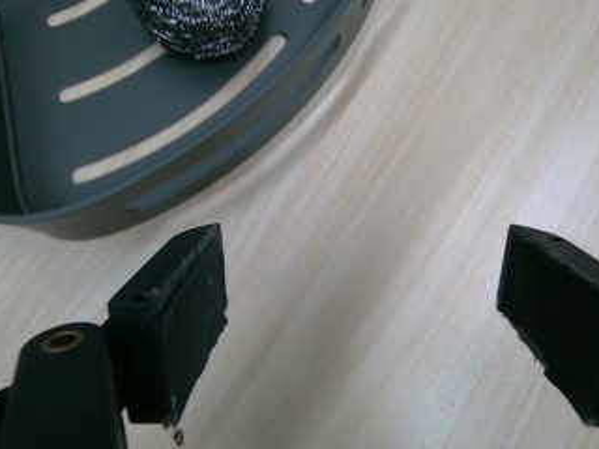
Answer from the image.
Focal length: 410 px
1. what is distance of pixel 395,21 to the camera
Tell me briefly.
The depth of pixel 395,21 is 19.8 cm.
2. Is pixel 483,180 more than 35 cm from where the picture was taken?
No
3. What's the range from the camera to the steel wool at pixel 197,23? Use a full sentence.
The camera is separated from the steel wool at pixel 197,23 by 17.0 cm.
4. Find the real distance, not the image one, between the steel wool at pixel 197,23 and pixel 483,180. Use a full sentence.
The direct distance between the steel wool at pixel 197,23 and pixel 483,180 works out to 14.2 cm.
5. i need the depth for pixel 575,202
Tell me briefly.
In camera coordinates, pixel 575,202 has a depth of 17.9 cm.
